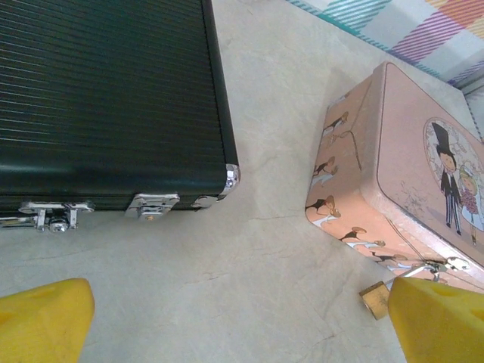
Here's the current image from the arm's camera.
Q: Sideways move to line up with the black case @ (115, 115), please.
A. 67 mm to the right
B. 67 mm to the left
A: B. 67 mm to the left
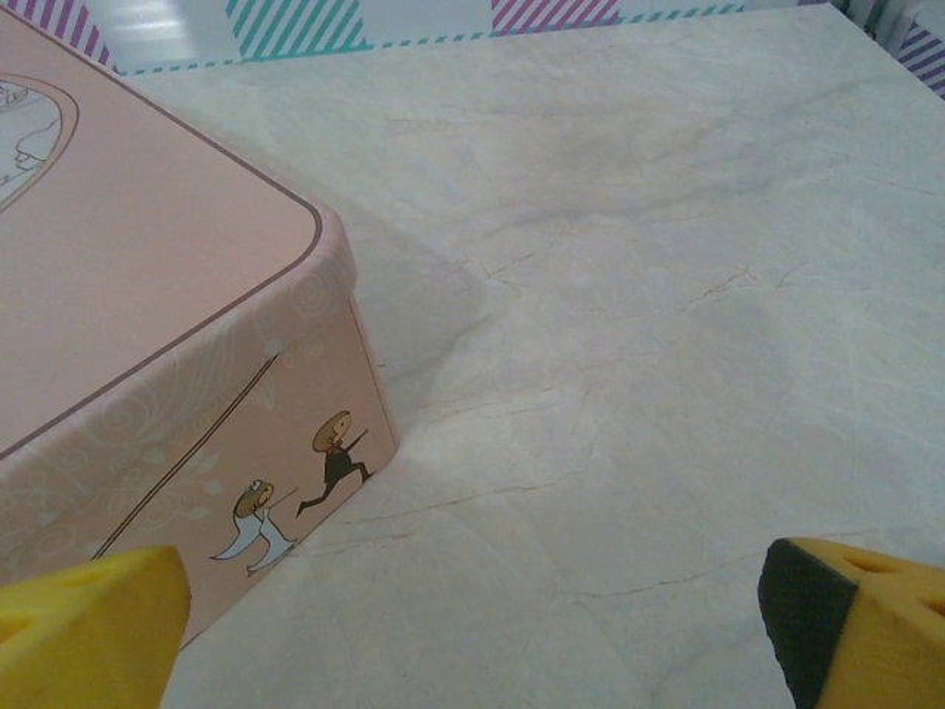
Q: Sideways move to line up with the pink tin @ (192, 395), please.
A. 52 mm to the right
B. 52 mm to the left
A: B. 52 mm to the left
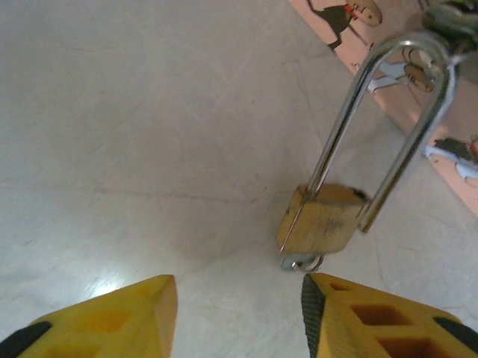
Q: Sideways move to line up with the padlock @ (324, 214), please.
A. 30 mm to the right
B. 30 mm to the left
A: A. 30 mm to the right
